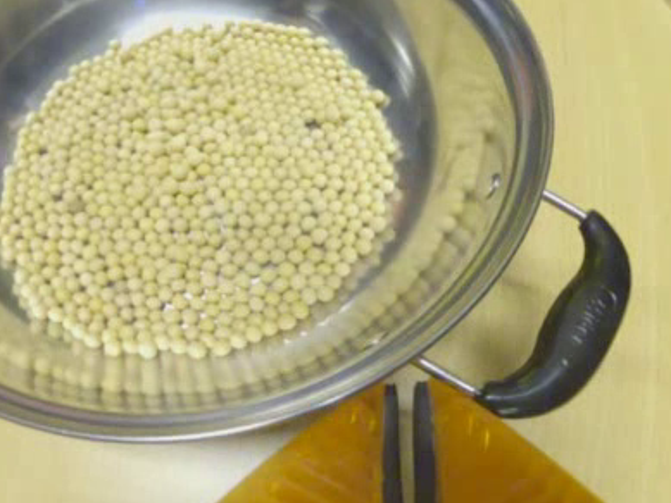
Between the spot at pixel (649, 481) and the spot at pixel (613, 45), the object deeper in the scene is the spot at pixel (613, 45).
The actual distance between the spot at pixel (649, 481) and the spot at pixel (654, 419) is close to 31 mm.
The spot at pixel (647, 400) lies at roughly 204 mm from the camera.
Measured from the camera, the closer of the spot at pixel (654, 419) and the spot at pixel (235, 500) is the spot at pixel (235, 500).
The Euclidean distance from the spot at pixel (126, 450) to the spot at pixel (73, 490) measures 30 mm.
From the viewpoint of this photo, the spot at pixel (126, 450) is 186 mm away.
